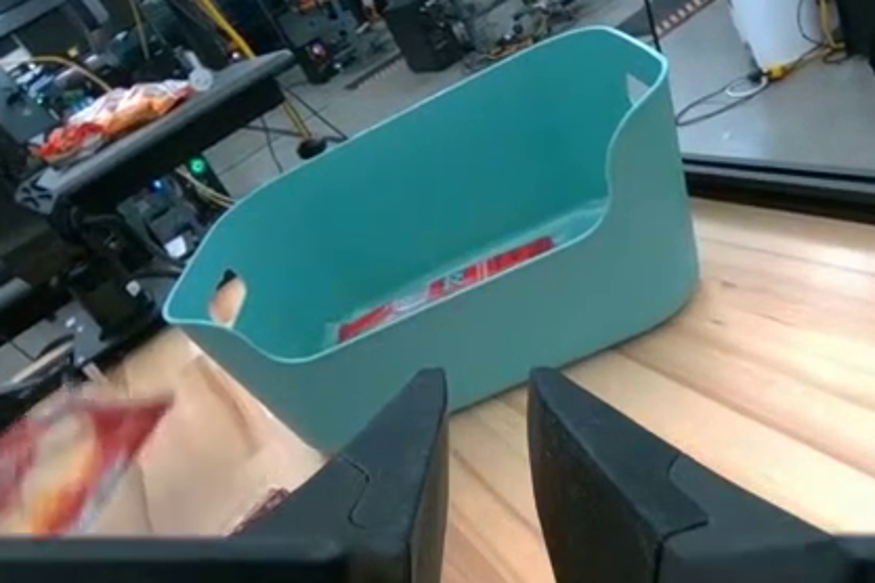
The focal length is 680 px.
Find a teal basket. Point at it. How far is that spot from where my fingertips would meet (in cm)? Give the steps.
Where the fingertips would meet: at (496, 389), depth: about 10.9 cm
Teal basket: at (529, 158), depth: about 46.6 cm
Ahead = object depth - fingertip depth = 46.6 - 10.9 = 35.7 cm
Right of the fingertips: about 5.8 cm
Down from the fingertips: about -9.8 cm
Straight-line distance = sqrt(ahead^2 + right^2 + down^2) = sqrt(35.7^2 + 5.8^2 + (-9.8)^2) = 37.5 cm
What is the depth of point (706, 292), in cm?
36.0
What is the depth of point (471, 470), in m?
0.33
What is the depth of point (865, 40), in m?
2.13
